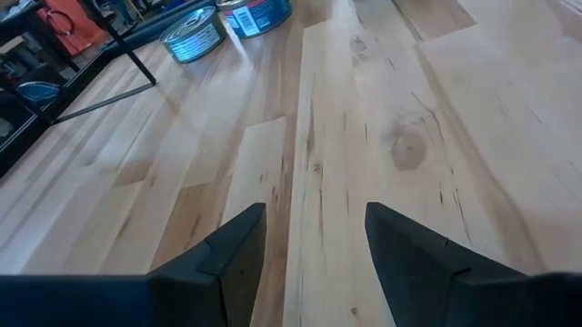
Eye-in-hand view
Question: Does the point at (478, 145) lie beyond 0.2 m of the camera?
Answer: no

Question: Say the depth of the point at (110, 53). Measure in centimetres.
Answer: 56.5 cm

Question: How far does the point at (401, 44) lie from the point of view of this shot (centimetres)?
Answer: 22.2 cm

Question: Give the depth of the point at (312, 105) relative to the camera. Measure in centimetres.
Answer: 21.3 cm

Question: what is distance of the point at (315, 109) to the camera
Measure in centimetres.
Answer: 21.0 cm

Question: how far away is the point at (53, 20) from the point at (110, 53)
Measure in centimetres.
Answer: 400.0 cm

